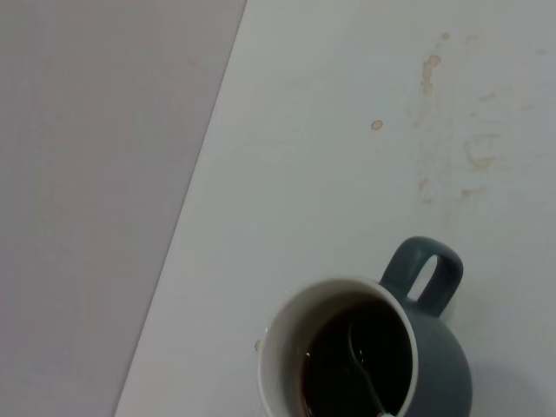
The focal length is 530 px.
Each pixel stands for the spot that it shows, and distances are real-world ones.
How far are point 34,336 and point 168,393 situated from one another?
0.103 meters

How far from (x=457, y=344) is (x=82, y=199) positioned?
26.3 cm

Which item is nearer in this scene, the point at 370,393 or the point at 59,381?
the point at 370,393

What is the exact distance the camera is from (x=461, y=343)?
29.7 centimetres

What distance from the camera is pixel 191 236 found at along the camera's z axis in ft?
1.453

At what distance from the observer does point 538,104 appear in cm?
33.0

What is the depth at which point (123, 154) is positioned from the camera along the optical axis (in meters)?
0.408

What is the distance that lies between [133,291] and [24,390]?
0.104m

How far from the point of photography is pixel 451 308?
1.007 ft

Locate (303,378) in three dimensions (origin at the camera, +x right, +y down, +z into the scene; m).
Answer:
(0.016, 0.087, 0.277)

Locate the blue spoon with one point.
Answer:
(387, 415)

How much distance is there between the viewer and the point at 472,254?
31.3 centimetres

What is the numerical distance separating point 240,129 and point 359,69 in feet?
0.374

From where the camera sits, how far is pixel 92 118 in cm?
38.2

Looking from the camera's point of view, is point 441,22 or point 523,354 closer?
point 523,354

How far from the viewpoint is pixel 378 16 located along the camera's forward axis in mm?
432

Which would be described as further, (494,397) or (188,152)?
(188,152)

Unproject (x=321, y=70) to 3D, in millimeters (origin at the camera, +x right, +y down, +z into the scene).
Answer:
(41, -117, 441)
